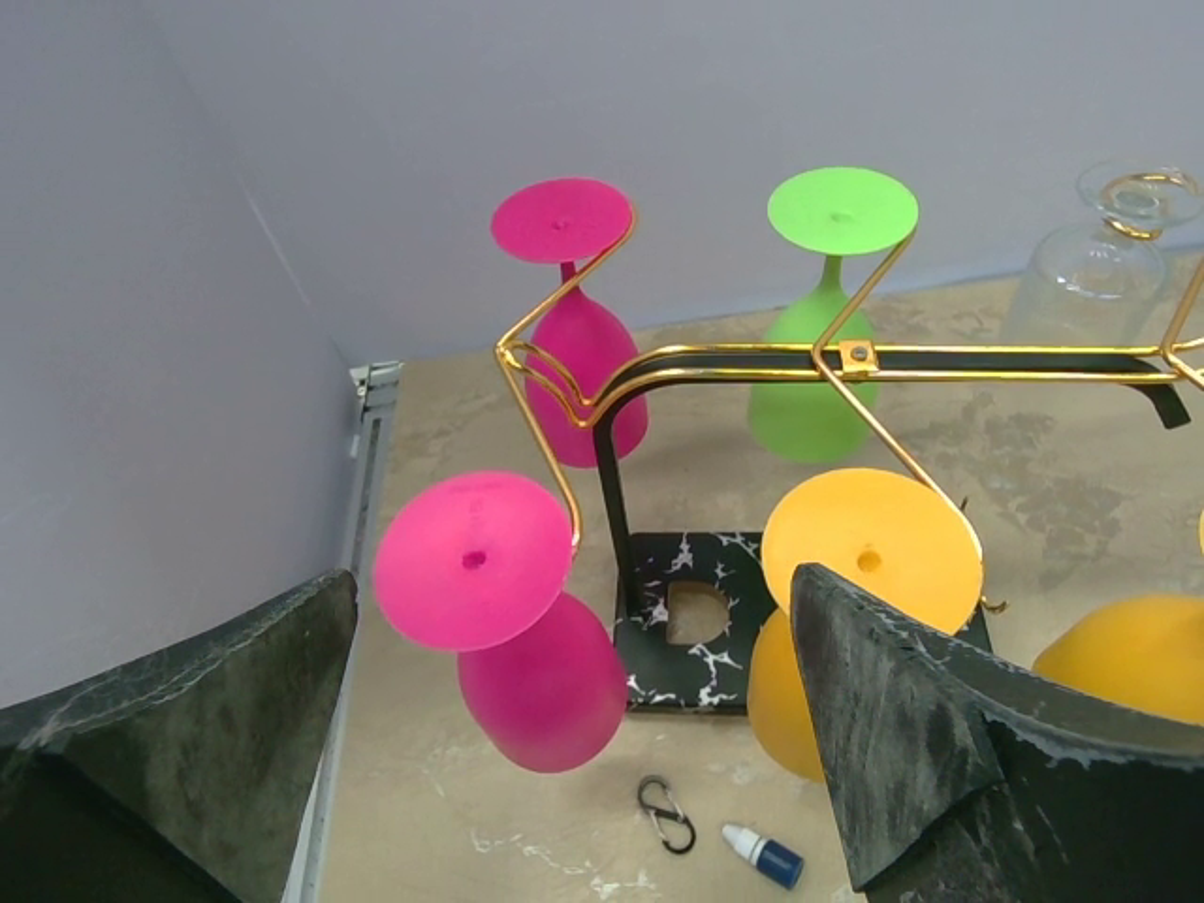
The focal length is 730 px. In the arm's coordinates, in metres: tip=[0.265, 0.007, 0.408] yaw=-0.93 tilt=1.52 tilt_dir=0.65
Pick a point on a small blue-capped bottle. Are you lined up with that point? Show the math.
Small blue-capped bottle: pixel (779, 864)
Where the gripper would land if lowered vertically: (677, 895)
Gap right in the picture ≈ 0.064 m
Gap up in the picture ≈ 0.012 m
Picture right, in the arm's axes = (cos(yaw), sin(yaw)) = (cos(-0.93), sin(-0.93)) = (0.598, -0.802)
Picture up, in the arm's axes = (-sin(yaw), cos(yaw)) = (0.802, 0.598)
Move = gap right × picture right + gap up × picture up = 0.064 × (0.598, -0.802) + 0.012 × (0.802, 0.598) = (0.048, -0.044) m
New position = tip + move = (0.265, 0.007) + (0.048, -0.044) = (0.313, -0.037) m
Distance to move = √(0.048² + (-0.044)²) = 0.065 m
Lined up (within 0.02 m)? 0.065 ≥ 0.02, so no
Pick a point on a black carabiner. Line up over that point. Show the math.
Black carabiner: pixel (659, 813)
Where the gripper would land if lowered vertically: (677, 895)
Gap right in the picture ≈ -0.009 m
Gap up in the picture ≈ 0.047 m
Picture right, in the arm's axes = (cos(yaw), sin(yaw)) = (cos(-0.93), sin(-0.93)) = (0.598, -0.802)
Picture up, in the arm's axes = (-sin(yaw), cos(yaw)) = (0.802, 0.598)
Move = gap right × picture right + gap up × picture up = -0.009 × (0.598, -0.802) + 0.047 × (0.802, 0.598) = (0.032, 0.035) m
New position = tip + move = (0.265, 0.007) + (0.032, 0.035) = (0.297, 0.042) m
Distance to move = √(0.032² + 0.035²) = 0.047 m
Lined up to begin with (within 0.02 m)? 0.047 ≥ 0.02, so no
